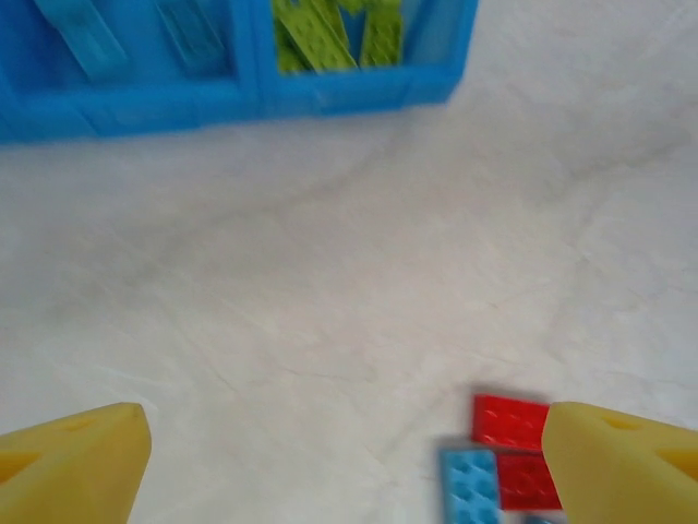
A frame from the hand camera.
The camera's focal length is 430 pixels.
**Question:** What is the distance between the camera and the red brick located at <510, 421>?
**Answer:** 0.286 m.

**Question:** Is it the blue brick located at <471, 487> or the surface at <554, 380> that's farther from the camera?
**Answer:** The surface at <554, 380>.

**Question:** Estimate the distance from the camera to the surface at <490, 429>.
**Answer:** 0.282 m.

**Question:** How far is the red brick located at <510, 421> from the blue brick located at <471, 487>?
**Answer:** 0.051 m.

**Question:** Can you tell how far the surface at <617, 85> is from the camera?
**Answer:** 0.426 m.

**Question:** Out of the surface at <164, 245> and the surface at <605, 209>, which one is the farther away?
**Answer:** The surface at <605, 209>.

